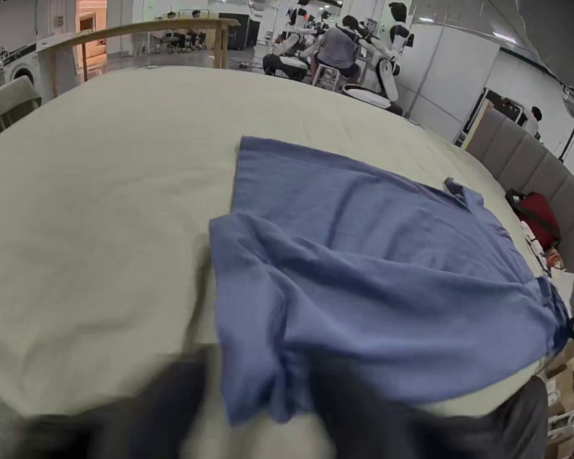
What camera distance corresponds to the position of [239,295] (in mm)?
146

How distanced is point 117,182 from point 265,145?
21.0 cm

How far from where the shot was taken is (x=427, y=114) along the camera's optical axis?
257.2 centimetres

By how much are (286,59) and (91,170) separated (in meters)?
3.67

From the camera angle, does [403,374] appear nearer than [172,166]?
Yes

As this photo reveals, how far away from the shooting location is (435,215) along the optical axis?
1.062 feet

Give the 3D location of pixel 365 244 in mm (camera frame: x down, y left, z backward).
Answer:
(14, -81, -228)

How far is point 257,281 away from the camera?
0.511 feet

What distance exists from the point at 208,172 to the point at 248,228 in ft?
0.37

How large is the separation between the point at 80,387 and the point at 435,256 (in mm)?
360

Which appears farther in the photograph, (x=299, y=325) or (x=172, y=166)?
(x=172, y=166)

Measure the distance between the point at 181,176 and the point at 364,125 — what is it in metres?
0.54

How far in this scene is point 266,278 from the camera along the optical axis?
159 millimetres

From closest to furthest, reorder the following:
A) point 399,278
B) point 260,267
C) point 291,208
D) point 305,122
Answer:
1. point 260,267
2. point 399,278
3. point 291,208
4. point 305,122

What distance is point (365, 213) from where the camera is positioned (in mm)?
265

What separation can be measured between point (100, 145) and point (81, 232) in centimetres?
19.5

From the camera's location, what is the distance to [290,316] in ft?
0.48

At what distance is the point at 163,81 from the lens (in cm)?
56.8

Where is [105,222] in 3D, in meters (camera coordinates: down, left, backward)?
(-0.009, 0.168, -0.168)

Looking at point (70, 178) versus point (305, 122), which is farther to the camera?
point (305, 122)

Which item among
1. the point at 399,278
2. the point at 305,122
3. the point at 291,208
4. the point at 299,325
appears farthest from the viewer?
the point at 305,122

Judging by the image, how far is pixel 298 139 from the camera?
0.38m

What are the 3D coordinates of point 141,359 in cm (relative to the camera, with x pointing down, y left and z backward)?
(8.0, 8.9, -10.6)
